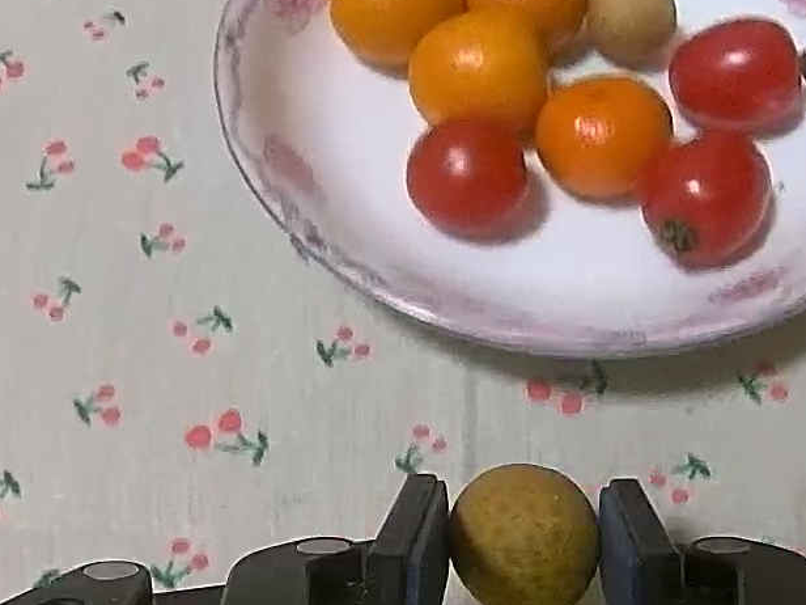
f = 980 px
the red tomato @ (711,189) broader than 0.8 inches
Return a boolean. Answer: True
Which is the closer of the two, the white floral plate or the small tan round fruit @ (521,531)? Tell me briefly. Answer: The small tan round fruit is nearer the lens.
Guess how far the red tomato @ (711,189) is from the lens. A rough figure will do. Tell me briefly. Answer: The camera is 9 inches from the red tomato @ (711,189).
